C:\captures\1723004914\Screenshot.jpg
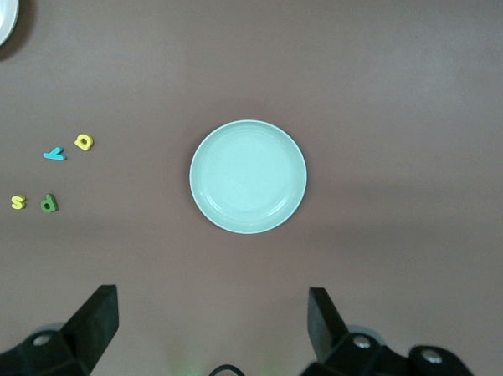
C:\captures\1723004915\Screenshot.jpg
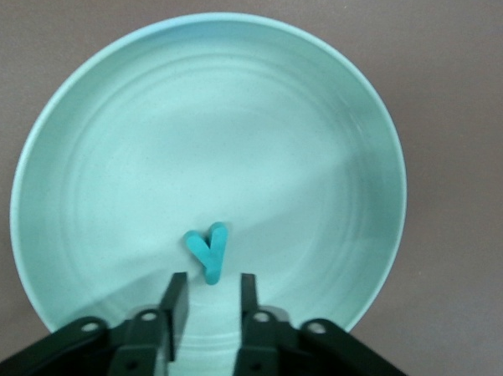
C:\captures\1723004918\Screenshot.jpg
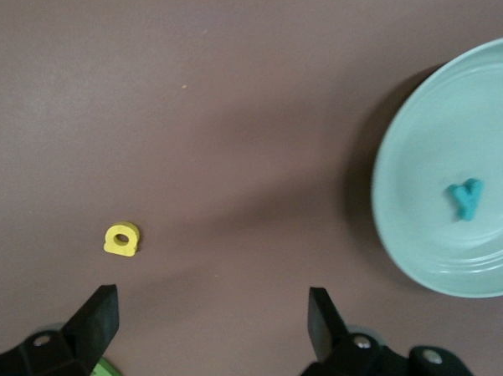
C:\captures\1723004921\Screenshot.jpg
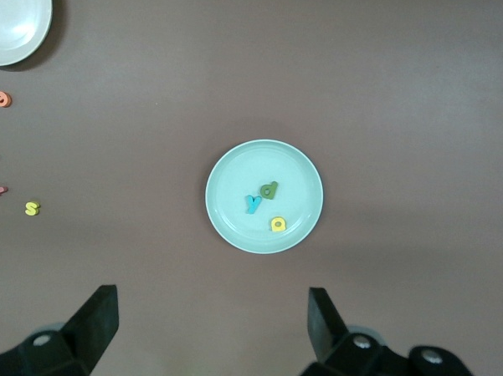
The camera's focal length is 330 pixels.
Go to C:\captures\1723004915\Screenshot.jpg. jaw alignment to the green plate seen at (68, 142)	6.7 centimetres to the left, 7.7 centimetres up
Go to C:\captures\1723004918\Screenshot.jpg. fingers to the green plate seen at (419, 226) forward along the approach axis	9.9 centimetres
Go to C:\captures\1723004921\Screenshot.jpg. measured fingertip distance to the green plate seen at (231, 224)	41.1 centimetres
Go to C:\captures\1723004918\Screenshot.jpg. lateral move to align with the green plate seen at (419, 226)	16.1 centimetres to the right
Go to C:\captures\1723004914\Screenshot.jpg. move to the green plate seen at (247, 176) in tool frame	3.4 centimetres to the right, 1.3 centimetres up, 41.0 centimetres forward
